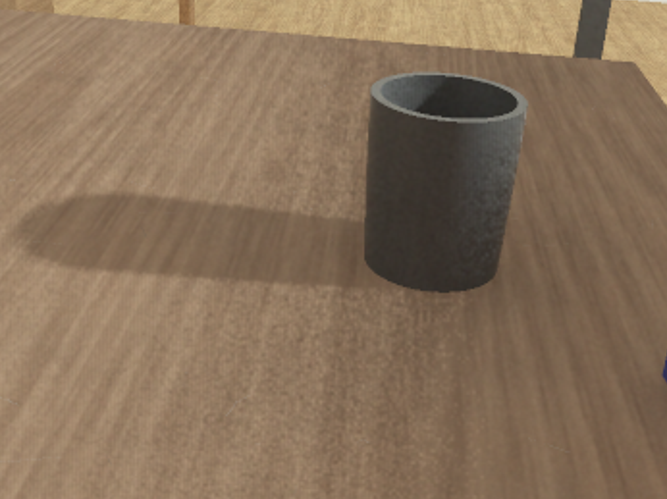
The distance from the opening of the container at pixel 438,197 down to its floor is 0.072 m.
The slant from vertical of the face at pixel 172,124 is 90°.
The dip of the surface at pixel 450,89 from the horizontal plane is 89°.
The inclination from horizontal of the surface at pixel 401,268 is 87°.
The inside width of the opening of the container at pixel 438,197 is 0.058 m.
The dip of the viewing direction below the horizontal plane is 27°.
